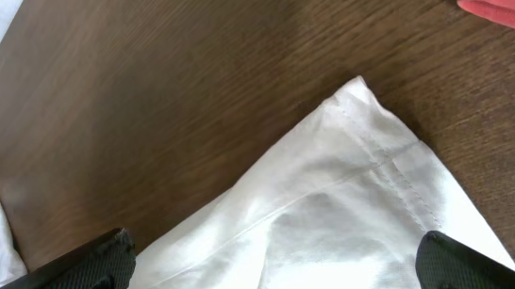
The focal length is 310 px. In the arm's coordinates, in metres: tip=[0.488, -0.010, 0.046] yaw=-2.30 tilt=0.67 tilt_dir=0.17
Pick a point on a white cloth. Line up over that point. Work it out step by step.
White cloth: pixel (307, 236)
Spot straight below the gripper: (335, 207)
Offset right in the picture ≈ -0.014 m
Offset up in the picture ≈ -0.017 m
Picture right, in the arm's axes = (cos(yaw), sin(yaw)) = (cos(-2.30), sin(-2.30)) = (-0.666, -0.746)
Picture up, in the arm's axes = (-sin(yaw), cos(yaw)) = (0.746, -0.666)
Move = offset right × picture right + offset up × picture up = -0.014 × (-0.666, -0.746) + (-0.017) × (0.746, -0.666) = (-0.003, 0.022) m
Target = tip + move = (0.488, -0.010) + (-0.003, 0.022) = (0.485, 0.012) m
Length of the move = √((-0.003)² + 0.022²) = 0.022 m
Lined up before moving (within 0.02 m)? 0.022 ≥ 0.02, so no
